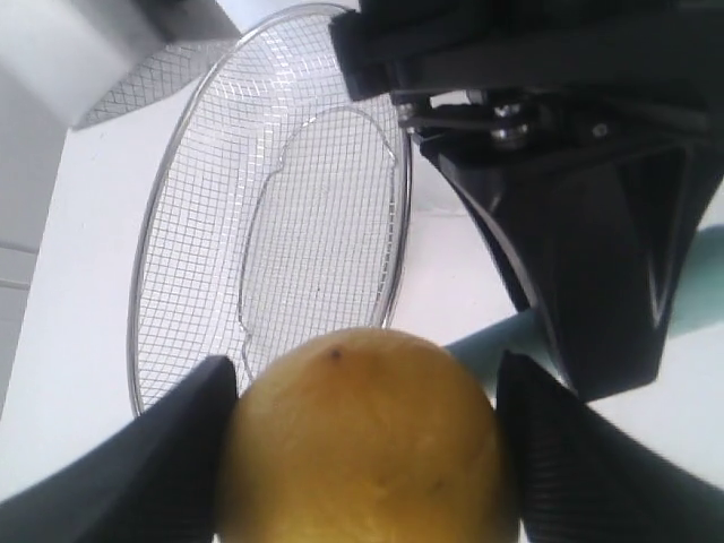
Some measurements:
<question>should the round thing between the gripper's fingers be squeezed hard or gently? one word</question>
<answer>gently</answer>
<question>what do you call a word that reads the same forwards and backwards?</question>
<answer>a palindrome</answer>
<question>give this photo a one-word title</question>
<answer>grasped</answer>
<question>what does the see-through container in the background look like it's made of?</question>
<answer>it looks like it's made of thin metal wire mesh.</answer>
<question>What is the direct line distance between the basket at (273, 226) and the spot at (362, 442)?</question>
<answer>335 mm</answer>
